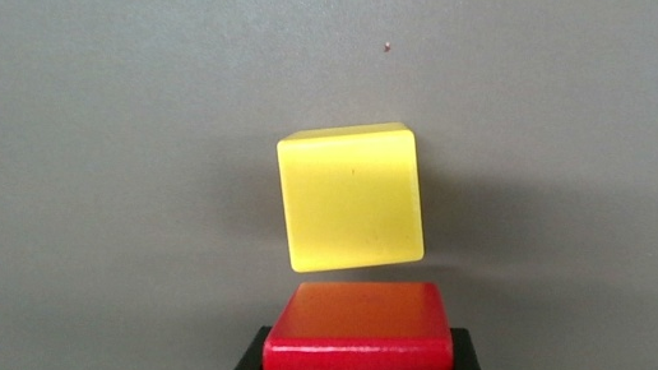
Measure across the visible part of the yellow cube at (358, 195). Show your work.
True size ≈ 4.9 cm
Opposite edges: (284, 203), (418, 190)
Apparent size = √((418 - 284)² + (203 - 190)²) = 135 px
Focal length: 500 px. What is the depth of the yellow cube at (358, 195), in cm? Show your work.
Depth = focal length · true size / apparent size = 500 · 4.9 / 135 = 18.1 cm
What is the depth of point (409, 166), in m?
0.18
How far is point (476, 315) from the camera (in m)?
0.24
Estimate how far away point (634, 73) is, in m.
0.22
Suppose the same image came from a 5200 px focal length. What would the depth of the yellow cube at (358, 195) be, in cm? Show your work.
Depth = focal length · true size / apparent size = 5200 · 4.9 / 135 = 188.7 cm
